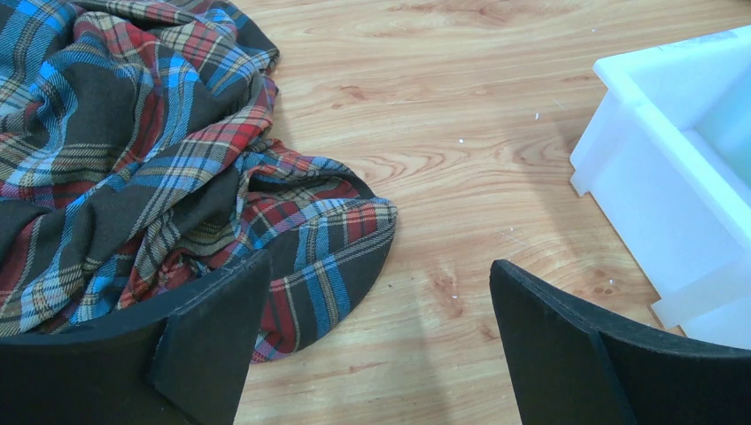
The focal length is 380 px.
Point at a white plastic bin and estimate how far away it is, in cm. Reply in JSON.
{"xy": [661, 155], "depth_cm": 18.1}
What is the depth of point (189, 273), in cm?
19.7
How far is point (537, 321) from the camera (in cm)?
10.6
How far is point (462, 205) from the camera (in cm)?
25.3
